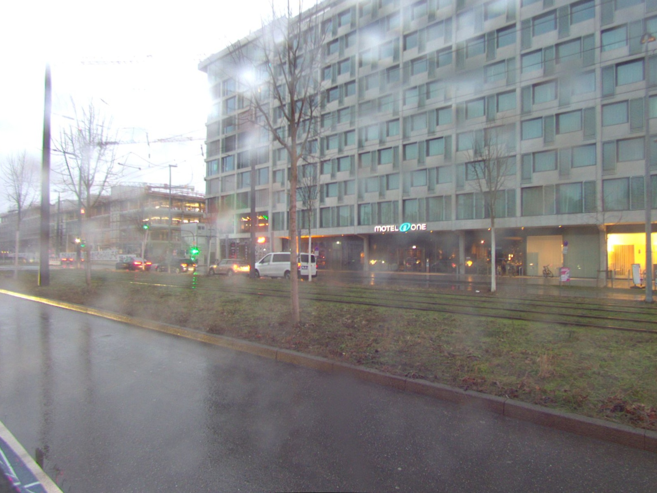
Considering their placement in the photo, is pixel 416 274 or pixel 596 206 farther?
pixel 416 274

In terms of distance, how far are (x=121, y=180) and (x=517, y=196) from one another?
31131mm

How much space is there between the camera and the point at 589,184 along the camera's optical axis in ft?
104

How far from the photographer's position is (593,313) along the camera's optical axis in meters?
9.47

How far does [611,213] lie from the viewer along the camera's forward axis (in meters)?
30.8

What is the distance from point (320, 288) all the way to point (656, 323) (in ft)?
37.0

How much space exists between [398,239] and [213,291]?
32181 mm

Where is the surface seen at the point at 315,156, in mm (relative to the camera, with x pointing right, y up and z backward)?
(-245, 1717, -8030)

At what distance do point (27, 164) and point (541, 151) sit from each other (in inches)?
1418

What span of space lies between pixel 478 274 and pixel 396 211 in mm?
10509

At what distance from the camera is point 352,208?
4659 cm

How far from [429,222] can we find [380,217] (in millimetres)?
5962

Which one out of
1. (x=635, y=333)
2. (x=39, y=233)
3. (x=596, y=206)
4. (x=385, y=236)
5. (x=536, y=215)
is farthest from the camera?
(x=385, y=236)

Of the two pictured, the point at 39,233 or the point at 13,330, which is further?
the point at 39,233

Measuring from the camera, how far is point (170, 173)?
33.3 metres

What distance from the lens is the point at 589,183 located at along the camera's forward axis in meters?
32.0

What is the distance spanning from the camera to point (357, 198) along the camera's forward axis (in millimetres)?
46161

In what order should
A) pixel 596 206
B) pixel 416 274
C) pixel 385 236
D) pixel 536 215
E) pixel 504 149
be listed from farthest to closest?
pixel 385 236 > pixel 416 274 > pixel 536 215 > pixel 596 206 > pixel 504 149

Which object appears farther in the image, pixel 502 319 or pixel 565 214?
pixel 565 214

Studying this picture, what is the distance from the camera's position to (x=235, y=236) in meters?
63.9

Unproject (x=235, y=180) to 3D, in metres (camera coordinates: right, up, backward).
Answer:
(-14.56, 10.08, -64.17)

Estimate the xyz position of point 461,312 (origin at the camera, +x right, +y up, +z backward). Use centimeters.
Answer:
(303, -146, -936)

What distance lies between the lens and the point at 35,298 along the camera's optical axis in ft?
42.6
